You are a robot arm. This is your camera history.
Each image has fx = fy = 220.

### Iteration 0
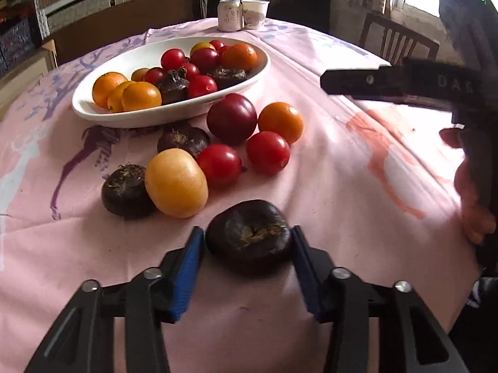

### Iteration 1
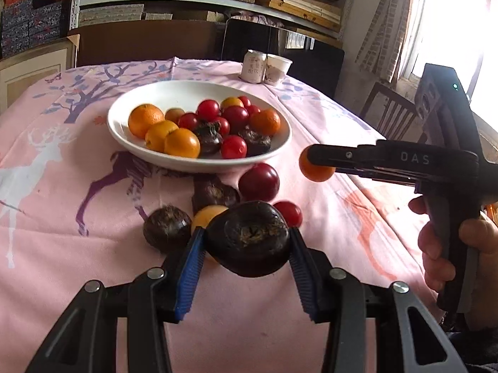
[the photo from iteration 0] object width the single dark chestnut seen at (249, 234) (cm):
4
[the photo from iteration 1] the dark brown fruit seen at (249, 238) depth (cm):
11
